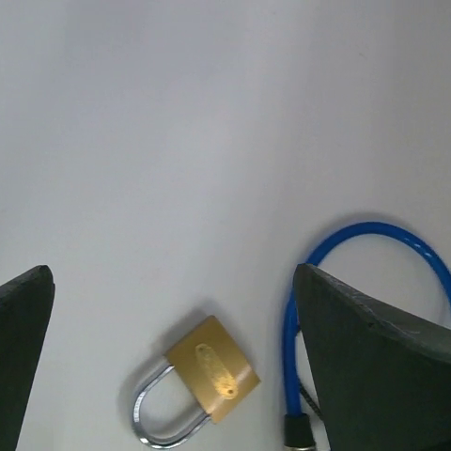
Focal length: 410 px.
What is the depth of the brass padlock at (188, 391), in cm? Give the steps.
Physical span ≈ 5.9 cm
Opposite edges: (163, 361), (214, 422)
Apparent span = √((214 - 163)² + (422 - 361)²) = 80 px
Distance = focal length × physical span / apparent span = 410 × 5.9 / 80 = 30.2 cm
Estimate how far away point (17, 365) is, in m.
0.11
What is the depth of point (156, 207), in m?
0.34
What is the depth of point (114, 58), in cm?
35.3
